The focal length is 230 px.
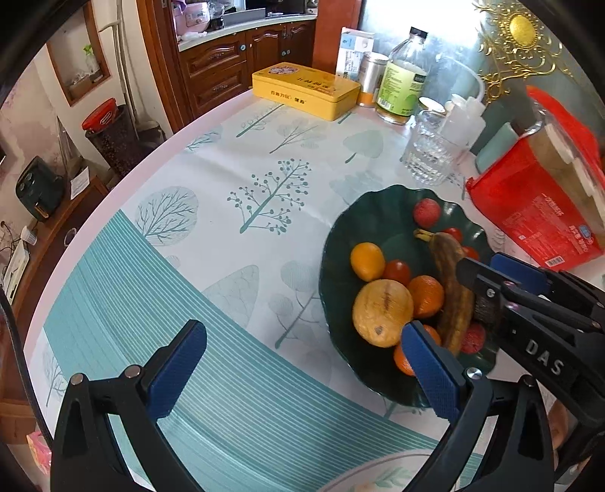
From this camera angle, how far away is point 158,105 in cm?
82.4

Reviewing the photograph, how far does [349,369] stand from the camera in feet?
0.626

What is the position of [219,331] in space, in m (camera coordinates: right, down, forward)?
(-0.075, 0.069, 0.197)

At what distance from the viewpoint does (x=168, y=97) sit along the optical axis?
2.429ft

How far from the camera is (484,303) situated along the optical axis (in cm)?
17.1

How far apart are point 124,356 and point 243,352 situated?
0.135m

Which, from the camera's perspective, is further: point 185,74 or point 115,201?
point 185,74

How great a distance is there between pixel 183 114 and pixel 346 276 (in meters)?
1.131

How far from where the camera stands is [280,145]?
0.301m

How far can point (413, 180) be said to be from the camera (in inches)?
11.58

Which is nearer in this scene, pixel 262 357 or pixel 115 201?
pixel 262 357

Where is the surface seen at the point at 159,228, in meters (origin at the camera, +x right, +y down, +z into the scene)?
(-0.168, -0.034, 0.237)

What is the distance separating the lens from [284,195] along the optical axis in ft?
0.865

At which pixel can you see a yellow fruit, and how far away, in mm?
(382, 312), 161 mm

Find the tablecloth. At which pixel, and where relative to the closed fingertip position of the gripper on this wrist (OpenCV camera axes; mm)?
(227, 212), offset (-83, -84, 119)

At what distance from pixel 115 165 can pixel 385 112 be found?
126.2cm

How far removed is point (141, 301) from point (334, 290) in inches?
7.82

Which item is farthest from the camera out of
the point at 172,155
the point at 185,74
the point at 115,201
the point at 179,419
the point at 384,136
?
the point at 185,74

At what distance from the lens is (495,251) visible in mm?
257
